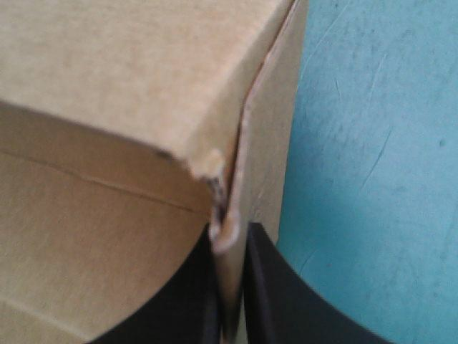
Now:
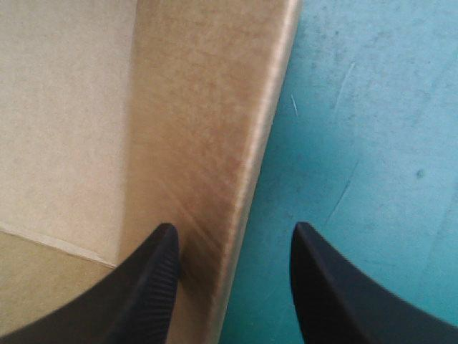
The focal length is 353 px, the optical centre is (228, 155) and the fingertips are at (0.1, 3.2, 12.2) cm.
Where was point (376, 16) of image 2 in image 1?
[403, 18]
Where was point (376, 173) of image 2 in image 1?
[405, 142]
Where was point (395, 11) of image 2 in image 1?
[417, 14]
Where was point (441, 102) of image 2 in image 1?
[456, 84]
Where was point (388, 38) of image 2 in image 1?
[412, 34]
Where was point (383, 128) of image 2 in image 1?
[410, 105]
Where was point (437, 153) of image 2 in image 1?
[455, 126]
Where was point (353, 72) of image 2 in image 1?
[386, 61]
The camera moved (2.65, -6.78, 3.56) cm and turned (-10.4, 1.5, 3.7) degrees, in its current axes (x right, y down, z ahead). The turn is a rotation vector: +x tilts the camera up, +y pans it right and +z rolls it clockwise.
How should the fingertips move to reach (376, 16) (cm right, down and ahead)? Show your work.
In image 1: (403, 18)
Lens distortion: small
Corrected for the turn = (403, 18) rotated by (10.4, -1.5, -3.7) degrees = (396, -72)
Parallax in y = -72 - 16 = -88 px
Pixels from centre = -72 - 155 = -227 px
Depth = (focal length · move down - pixels from centre · move ahead) / parallax = (353 · (-6.78) - (-227) · 3.56) / (-88) = (-2393.34 - (-808.12)) / (-88) = -1585.22 / (-88) = 18.0 cm
Right of the camera = (x - centre x) · depth / focal length = (376 - 228) · 18.0 / 353 = 7.5 cm
Down from the camera = (y - centre y) · depth / focal length = (16 - 155) · 18.0 / 353 = -7.1 cm
From the fingertips = (right, down, depth) - fingertips = (7.5, -7.1, 18.0) - (0.1, 3.2, 12.2) = (7.4, -10.3, 5.8) cm
Between the fingers? no
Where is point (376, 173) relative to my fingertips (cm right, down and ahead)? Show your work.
In image 1: (405, 142)
Lens distortion: small
Corrected for the turn = (405, 142) rotated by (10.4, -1.5, -3.7) degrees = (395, 66)
Parallax in y = 66 - 173 = -107 px
Pixels from centre = 66 - 155 = -89 px
Depth = (focal length · move down - pixels from centre · move ahead) / parallax = (353 · (-6.78) - (-89) · 3.56) / (-107) = (-2393.34 - (-316.84)) / (-107) = -2076.5 / (-107) = 19.4 cm
Right of the camera = (x - centre x) · depth / focal length = (376 - 228) · 19.4 / 353 = 8.1 cm
Down from the camera = (y - centre y) · depth / focal length = (173 - 155) · 19.4 / 353 = 1.0 cm
From the fingertips = (right, down, depth) - fingertips = (8.1, 1.0, 19.4) - (0.1, 3.2, 12.2) = (8.0, -2.2, 7.2) cm
Between the fingers? no
